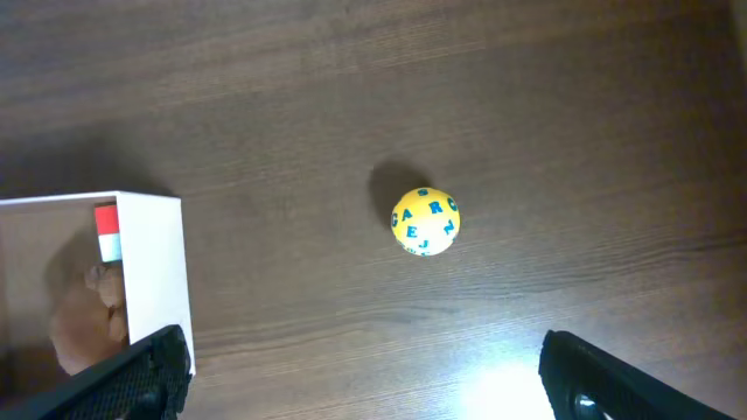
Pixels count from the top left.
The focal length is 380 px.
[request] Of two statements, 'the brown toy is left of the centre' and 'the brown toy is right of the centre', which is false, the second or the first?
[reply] the second
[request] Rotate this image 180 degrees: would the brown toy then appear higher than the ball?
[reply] yes
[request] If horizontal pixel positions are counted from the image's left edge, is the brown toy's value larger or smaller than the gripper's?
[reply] smaller
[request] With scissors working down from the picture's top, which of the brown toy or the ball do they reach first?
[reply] the ball
